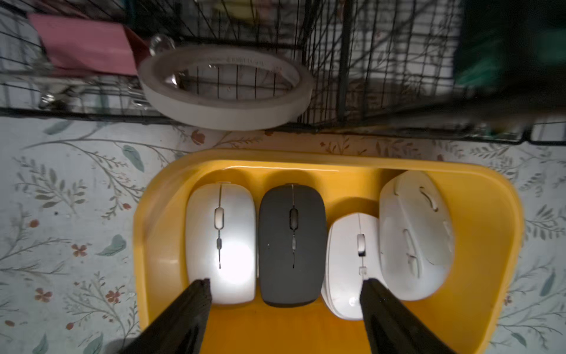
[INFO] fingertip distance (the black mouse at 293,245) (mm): 64
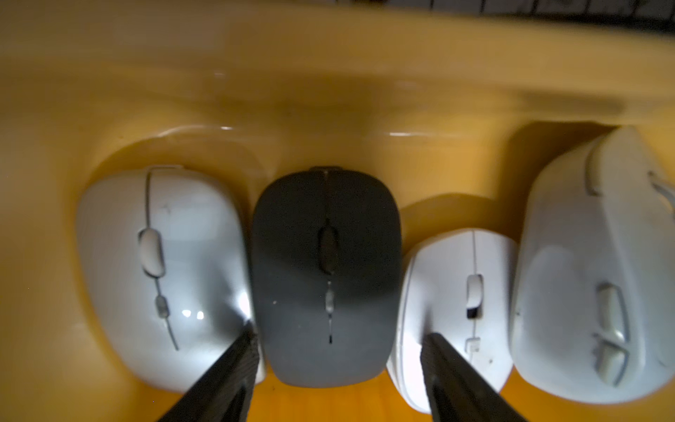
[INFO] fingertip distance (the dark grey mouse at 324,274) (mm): 34
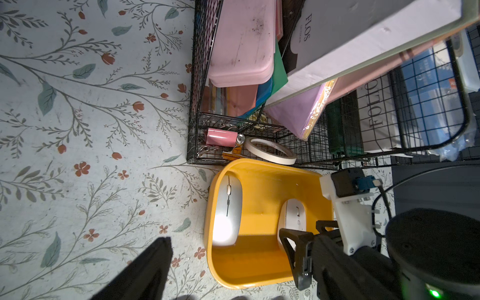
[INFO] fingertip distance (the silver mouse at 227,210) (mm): 174
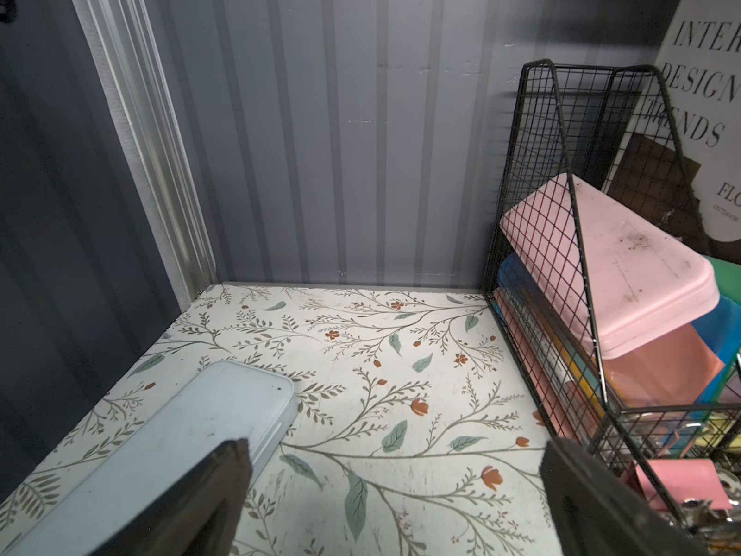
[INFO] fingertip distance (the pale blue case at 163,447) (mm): 203
